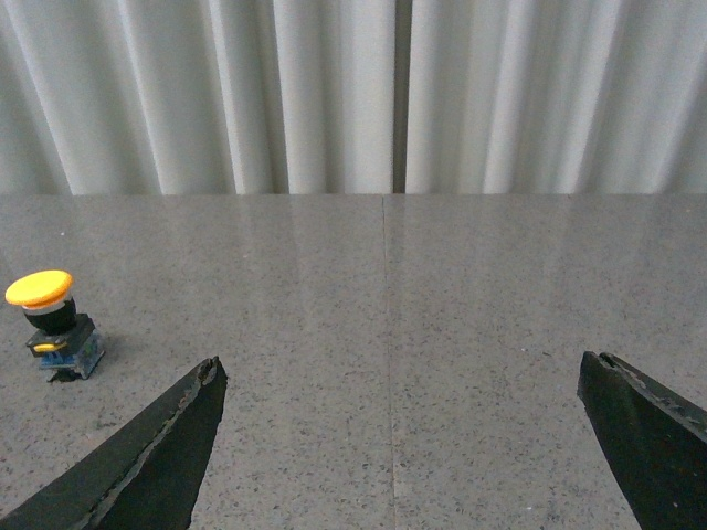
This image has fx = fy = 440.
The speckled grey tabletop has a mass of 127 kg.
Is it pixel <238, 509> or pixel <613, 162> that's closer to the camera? pixel <238, 509>
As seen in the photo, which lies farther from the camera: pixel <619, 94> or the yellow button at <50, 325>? pixel <619, 94>
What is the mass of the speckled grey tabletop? The tabletop has a mass of 127 kg.
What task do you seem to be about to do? Pressing the yellow button
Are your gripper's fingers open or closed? Open
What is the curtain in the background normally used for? Covering a window or screening an area
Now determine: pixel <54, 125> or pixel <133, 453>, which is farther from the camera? pixel <54, 125>
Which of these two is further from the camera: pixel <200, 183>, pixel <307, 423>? pixel <200, 183>
